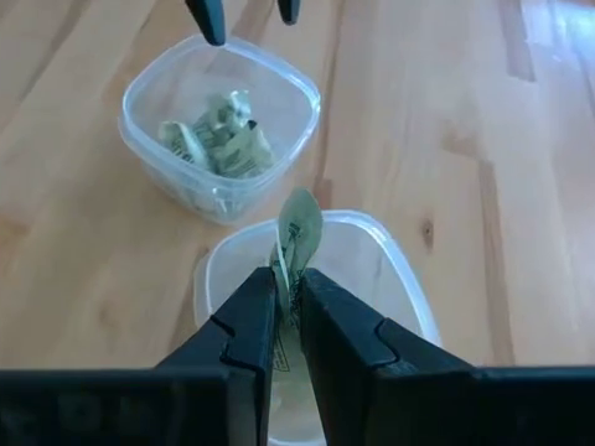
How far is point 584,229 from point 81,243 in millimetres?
307

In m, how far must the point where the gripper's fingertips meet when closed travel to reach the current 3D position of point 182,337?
0.103

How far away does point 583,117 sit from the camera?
1.099 ft

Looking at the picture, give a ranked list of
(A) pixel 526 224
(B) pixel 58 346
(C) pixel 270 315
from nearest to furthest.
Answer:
1. (C) pixel 270 315
2. (B) pixel 58 346
3. (A) pixel 526 224

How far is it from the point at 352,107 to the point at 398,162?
5.2 centimetres

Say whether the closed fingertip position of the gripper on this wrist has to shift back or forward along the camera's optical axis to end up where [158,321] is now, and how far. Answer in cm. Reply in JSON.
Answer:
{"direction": "forward", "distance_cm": 8.1}

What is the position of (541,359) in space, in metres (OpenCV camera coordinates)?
(0.129, 0.073, 0.227)

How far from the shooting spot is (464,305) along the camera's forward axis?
0.232 m

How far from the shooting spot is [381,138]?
27.9cm

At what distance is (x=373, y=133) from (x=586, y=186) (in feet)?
0.503

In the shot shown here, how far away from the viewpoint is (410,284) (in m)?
0.168

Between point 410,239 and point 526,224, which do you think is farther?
point 526,224

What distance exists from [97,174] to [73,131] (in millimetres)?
34

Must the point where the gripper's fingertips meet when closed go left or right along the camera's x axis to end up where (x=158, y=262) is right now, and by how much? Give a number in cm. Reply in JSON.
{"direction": "left", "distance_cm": 7.2}

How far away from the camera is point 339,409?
7.7 centimetres

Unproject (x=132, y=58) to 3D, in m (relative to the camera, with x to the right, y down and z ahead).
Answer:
(-0.113, -0.112, 0.265)

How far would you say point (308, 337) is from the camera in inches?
3.79

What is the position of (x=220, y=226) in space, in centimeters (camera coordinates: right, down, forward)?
(-4.3, 0.2, 22.1)

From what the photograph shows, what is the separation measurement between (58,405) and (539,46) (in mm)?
443

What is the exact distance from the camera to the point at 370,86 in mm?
301

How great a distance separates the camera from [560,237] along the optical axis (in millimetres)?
271

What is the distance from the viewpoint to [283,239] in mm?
113

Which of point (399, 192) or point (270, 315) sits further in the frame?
point (399, 192)

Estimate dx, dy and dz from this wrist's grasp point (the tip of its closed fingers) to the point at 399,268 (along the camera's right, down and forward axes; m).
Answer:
(0.042, 0.000, 0.061)

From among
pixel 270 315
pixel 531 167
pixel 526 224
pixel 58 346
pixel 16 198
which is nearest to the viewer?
pixel 270 315

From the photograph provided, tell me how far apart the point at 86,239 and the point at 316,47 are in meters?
0.218

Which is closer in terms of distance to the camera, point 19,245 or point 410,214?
point 19,245
